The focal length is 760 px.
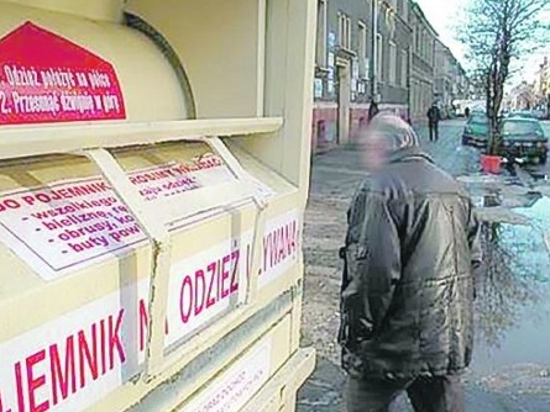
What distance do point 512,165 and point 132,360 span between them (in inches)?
800

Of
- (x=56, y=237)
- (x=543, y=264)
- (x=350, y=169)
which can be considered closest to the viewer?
(x=56, y=237)

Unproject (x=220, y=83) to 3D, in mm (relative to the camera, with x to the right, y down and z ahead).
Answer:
(-161, -364, 2247)

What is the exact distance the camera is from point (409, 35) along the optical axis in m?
46.5

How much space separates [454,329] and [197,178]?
1.61 meters

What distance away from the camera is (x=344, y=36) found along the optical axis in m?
26.0

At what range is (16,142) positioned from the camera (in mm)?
1152

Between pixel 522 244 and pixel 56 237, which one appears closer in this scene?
pixel 56 237

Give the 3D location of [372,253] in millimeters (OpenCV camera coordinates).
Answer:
(376, 184, 2953)

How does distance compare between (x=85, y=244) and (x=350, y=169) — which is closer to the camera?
(x=85, y=244)

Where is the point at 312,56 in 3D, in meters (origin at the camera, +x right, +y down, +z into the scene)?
(0.11, -0.45, 2.27)

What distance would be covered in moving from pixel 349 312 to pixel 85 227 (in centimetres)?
186

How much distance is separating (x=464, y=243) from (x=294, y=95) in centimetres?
120

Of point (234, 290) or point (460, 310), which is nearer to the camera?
point (234, 290)

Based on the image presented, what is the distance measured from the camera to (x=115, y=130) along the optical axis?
1398 mm

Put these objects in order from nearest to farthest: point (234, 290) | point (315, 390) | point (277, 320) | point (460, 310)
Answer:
point (234, 290) < point (277, 320) < point (460, 310) < point (315, 390)

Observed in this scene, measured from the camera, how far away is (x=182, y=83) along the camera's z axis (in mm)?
2282

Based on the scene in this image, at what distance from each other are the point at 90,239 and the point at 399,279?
1.84 metres

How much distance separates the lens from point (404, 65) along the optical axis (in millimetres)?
44214

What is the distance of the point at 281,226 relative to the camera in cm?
214

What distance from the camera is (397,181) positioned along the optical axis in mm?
2962

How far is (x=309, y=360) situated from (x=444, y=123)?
55.9m

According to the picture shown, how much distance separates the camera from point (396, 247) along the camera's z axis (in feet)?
9.66
